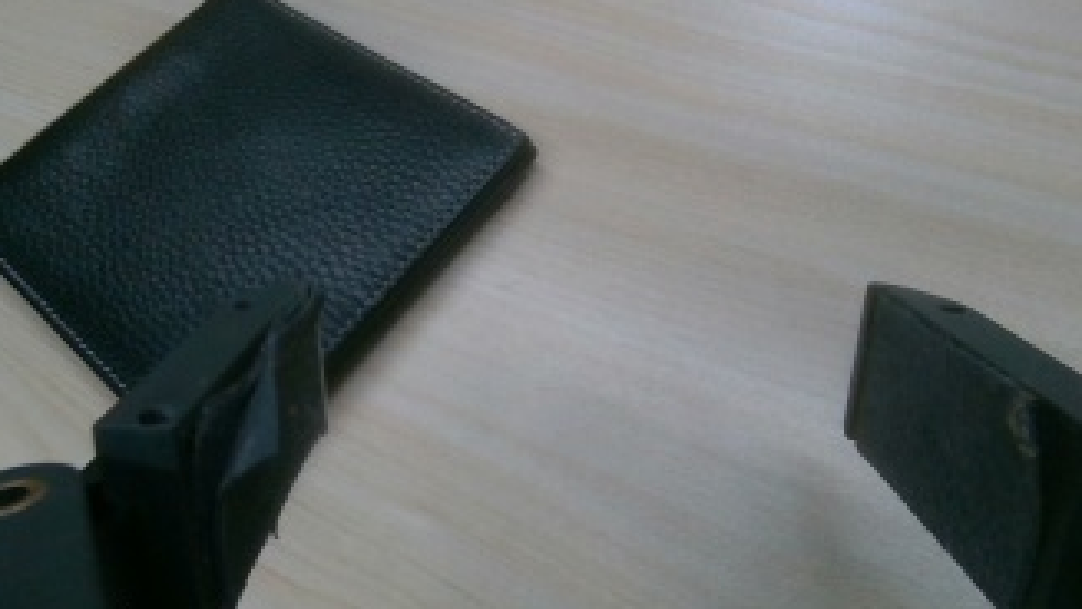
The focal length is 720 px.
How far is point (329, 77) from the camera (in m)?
0.18
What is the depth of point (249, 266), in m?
0.16
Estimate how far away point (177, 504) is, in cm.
6.4
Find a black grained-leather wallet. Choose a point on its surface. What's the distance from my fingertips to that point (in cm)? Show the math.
Where the fingertips would meet: pixel (575, 313), depth ≈ 11.2 cm
Black grained-leather wallet: pixel (263, 160), depth ≈ 17.5 cm
Ahead = object depth - fingertip depth = 17.5 - 11.2 = 6.3 cm
Right of the fingertips ≈ -7.1 cm
Down from the fingertips ≈ -3.3 cm
Total distance = sqrt(ahead^2 + right^2 + down^2) = sqrt(6.3^2 + (-7.1)^2 + (-3.3)^2) = 10.0 cm
